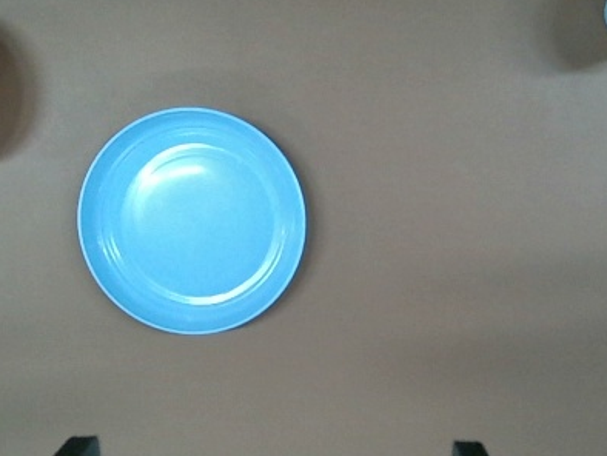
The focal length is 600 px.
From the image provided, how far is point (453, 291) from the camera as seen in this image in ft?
1.81

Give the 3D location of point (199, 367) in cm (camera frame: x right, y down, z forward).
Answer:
(-9.8, 13.1, 56.2)

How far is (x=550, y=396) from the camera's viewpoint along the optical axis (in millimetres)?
558

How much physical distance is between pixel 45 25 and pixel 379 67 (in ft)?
0.98

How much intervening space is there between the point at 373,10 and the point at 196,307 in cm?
31.1

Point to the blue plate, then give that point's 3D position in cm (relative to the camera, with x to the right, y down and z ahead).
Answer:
(193, 221), at (-9.9, -0.6, 54.4)

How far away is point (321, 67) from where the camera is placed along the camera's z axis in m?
0.54

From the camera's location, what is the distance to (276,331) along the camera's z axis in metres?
0.56

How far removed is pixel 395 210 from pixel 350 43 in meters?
0.15

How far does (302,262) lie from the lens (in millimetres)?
551

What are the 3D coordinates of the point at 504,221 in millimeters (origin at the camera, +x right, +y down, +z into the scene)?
(185, -6, 544)

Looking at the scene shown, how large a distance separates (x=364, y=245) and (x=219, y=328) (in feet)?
0.50

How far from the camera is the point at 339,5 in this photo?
529 millimetres

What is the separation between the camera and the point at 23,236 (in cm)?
55.4

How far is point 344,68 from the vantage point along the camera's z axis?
53.4 cm
